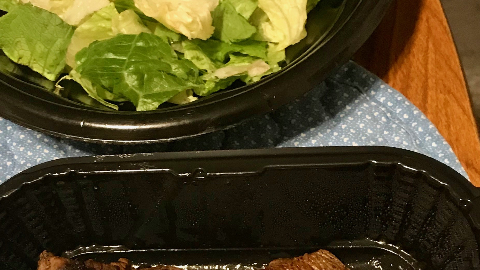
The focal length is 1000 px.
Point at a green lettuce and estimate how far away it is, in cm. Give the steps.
Position in the image: (136, 69)
Endpoints: (76, 58), (196, 79)
Size in pixels = √((196 − 76)² + (79 − 58)²) = 122 px
Actual size ≈ 4.9 cm
Distance from the camera = focal length × actual size ÷ size in pixels = 1000 × 4.9 ÷ 122 = 40.2 cm
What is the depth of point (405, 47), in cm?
42.8
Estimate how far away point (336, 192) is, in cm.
39.9
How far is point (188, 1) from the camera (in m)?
0.408
